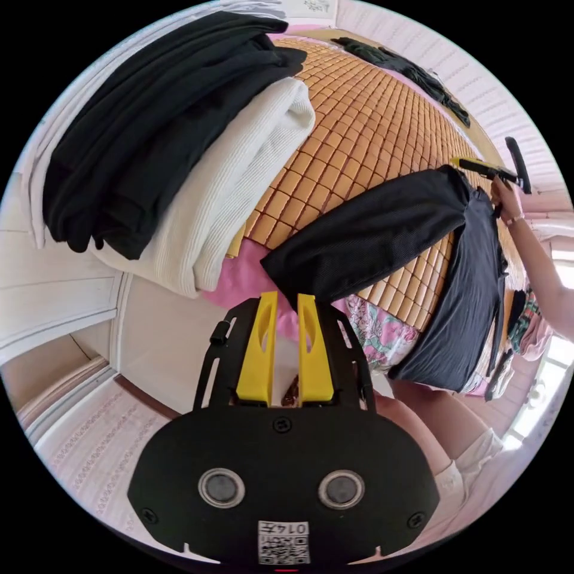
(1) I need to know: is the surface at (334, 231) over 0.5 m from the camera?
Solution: No
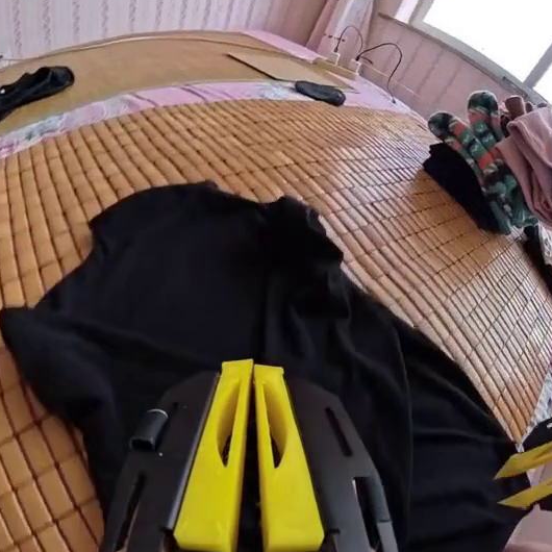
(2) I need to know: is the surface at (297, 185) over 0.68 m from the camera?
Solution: No
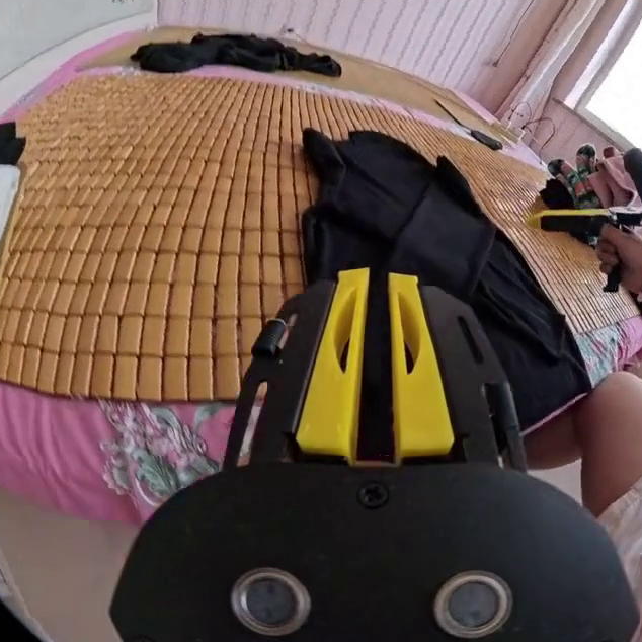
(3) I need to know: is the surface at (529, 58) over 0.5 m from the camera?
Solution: Yes
